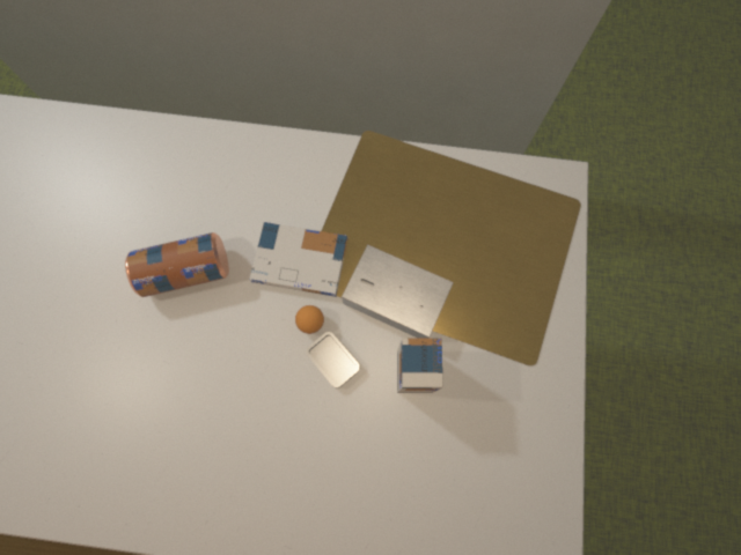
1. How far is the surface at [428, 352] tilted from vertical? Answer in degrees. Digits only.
90
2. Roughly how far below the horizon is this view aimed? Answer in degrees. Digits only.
74
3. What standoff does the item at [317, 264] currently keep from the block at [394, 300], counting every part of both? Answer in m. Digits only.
0.013
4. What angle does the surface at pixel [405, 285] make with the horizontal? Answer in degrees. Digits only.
1
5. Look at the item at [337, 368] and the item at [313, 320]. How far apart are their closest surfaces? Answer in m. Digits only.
0.008
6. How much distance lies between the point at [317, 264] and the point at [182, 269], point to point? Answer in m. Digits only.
0.181
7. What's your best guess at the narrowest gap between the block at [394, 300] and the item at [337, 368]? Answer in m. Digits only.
0.046
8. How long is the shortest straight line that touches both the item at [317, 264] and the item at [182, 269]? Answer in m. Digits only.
0.030
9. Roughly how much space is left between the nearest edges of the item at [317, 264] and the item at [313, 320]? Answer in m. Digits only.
0.022
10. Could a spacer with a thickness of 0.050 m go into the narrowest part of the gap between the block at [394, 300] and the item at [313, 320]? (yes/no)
No.
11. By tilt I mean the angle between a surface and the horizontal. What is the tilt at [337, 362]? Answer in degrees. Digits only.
0
